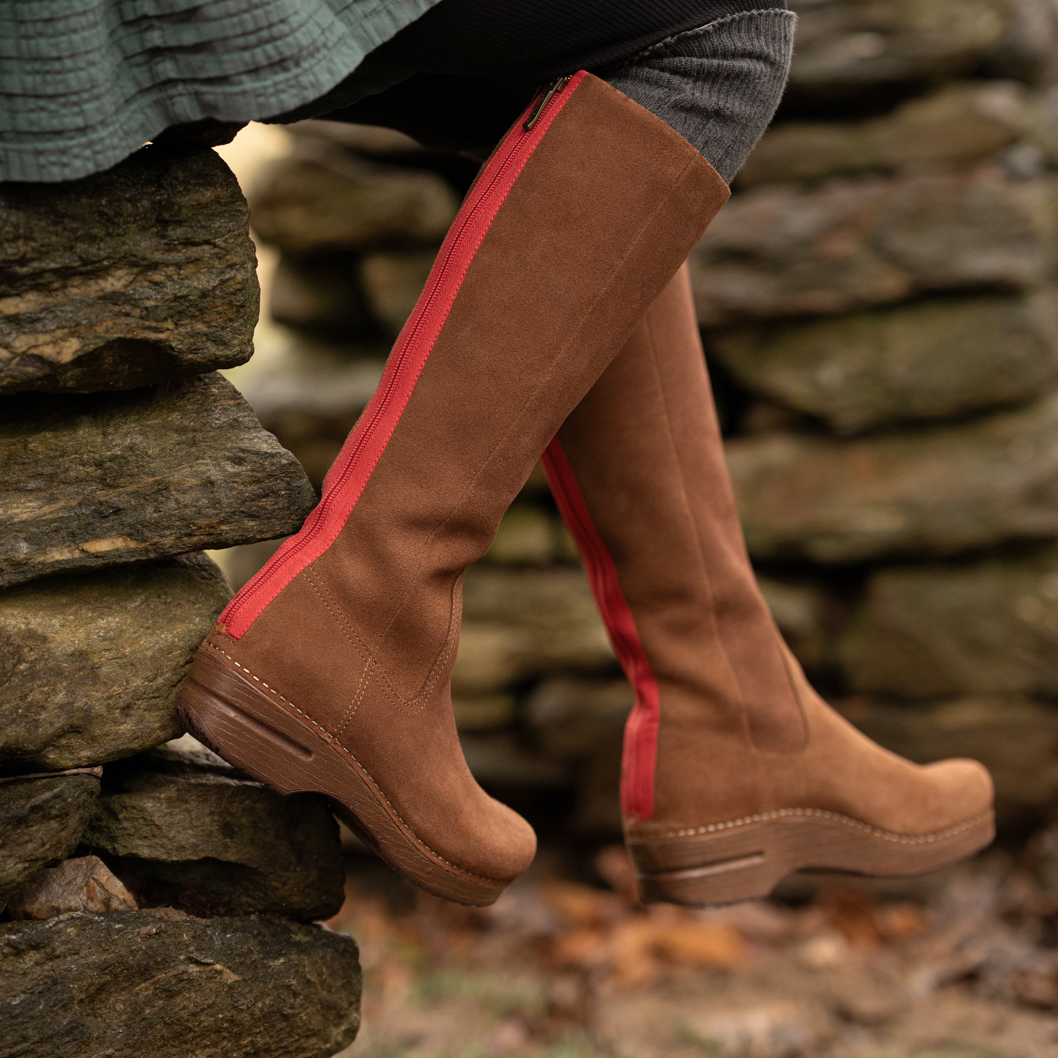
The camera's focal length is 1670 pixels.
Seen from the camera, the red zipper tape at (398, 366) lies at a depth of 105.8 centimeters.
The length of the boot sole at (787, 853) is about 27.1 centimeters.
Tip to tip, the red zipper tape at (398, 366) measures about 41.3 centimeters.
